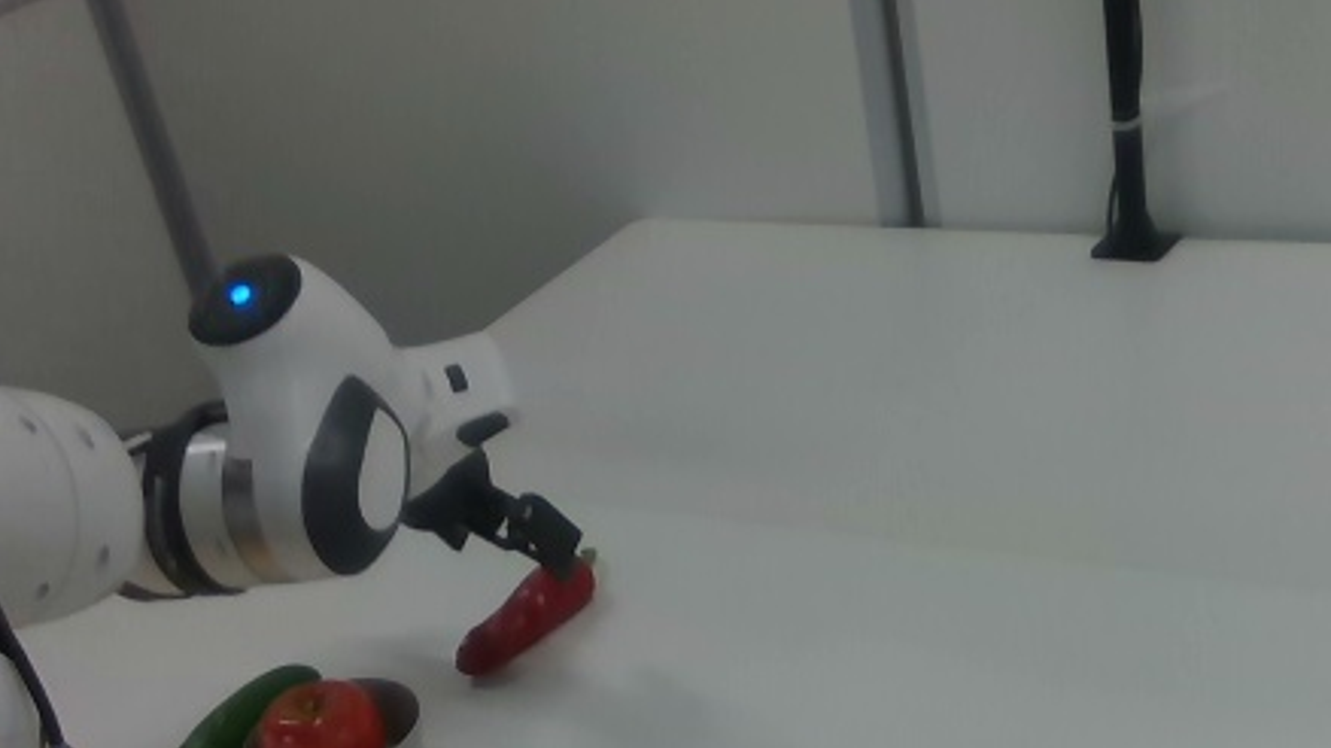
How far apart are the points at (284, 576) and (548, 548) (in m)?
0.23
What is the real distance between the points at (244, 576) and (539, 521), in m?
0.23
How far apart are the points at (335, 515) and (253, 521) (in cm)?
4.5
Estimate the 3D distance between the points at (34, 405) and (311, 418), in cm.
22.9
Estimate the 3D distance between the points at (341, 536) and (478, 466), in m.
0.19
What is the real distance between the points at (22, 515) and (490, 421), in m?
0.41
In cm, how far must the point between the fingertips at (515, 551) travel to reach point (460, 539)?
4.4
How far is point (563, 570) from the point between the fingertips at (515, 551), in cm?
5.4
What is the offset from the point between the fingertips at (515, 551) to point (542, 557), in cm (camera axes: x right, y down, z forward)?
3.1, 0.7, -6.4
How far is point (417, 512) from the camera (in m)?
1.20
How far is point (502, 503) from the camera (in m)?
1.24
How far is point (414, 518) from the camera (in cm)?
120.5
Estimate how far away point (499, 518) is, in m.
1.24
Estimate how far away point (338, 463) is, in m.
1.03
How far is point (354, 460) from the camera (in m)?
1.03
